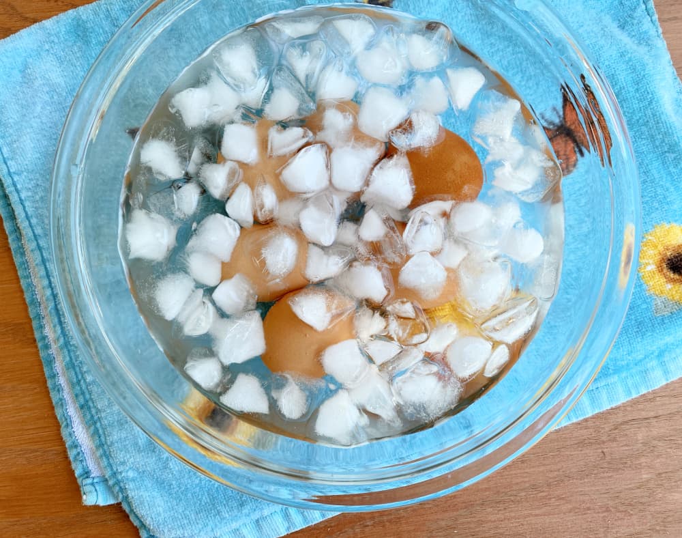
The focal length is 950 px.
Question: Distance between the ice cube at (x=206, y=104) and the white ice chunk at (x=391, y=183) please
A: 4 in
B: 3 in
Answer: A: 4 in

Question: To grasp the white ice chunk at (x=391, y=183), what opening width is needed? A rough figure will do.
Answer: 1 in

